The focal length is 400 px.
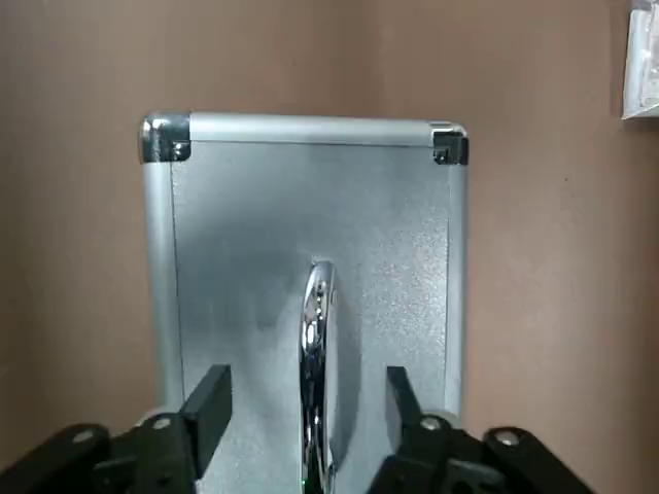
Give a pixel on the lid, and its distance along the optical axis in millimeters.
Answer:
(248, 237), 186 millimeters

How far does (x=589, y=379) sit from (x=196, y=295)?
0.421m

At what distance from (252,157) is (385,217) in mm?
68

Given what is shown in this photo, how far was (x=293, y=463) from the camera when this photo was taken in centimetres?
19.7

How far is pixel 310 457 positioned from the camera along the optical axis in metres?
0.163

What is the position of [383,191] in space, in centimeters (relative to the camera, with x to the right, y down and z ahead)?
(2.5, -2.9, 19.1)

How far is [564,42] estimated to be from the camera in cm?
37.4

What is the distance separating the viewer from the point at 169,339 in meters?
0.185

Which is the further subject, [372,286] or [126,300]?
[126,300]

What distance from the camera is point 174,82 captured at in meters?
0.314

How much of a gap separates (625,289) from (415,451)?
1.418 ft

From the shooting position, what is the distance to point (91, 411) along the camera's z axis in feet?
1.066

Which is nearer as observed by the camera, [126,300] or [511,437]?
[511,437]

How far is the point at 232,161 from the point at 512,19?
32.8cm

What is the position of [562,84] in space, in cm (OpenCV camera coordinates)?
(22.1, -16.0, 37.8)

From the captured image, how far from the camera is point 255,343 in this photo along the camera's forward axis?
0.192 meters

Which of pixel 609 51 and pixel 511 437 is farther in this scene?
pixel 609 51

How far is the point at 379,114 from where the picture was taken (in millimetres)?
347
